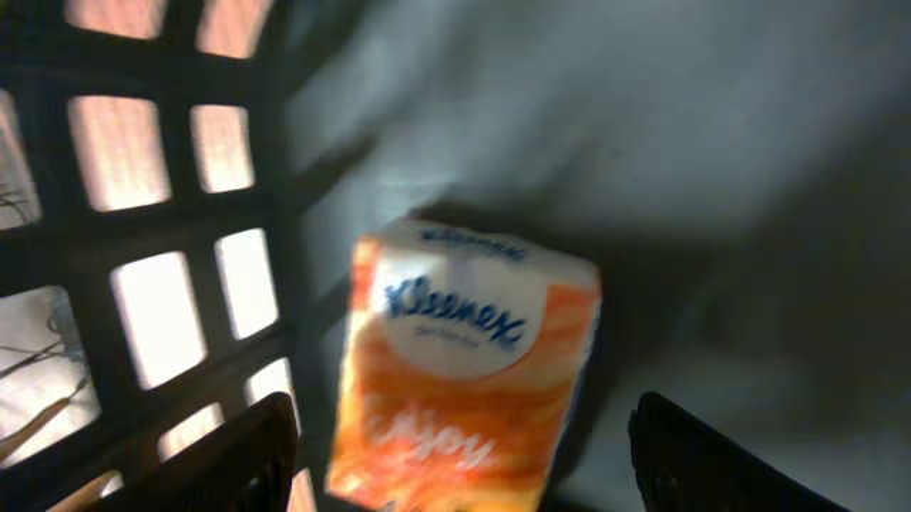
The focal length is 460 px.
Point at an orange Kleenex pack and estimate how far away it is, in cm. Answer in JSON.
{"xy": [476, 305], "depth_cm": 10.0}
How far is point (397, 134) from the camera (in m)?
0.124
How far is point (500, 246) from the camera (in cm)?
11.0
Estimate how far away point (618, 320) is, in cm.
12.2
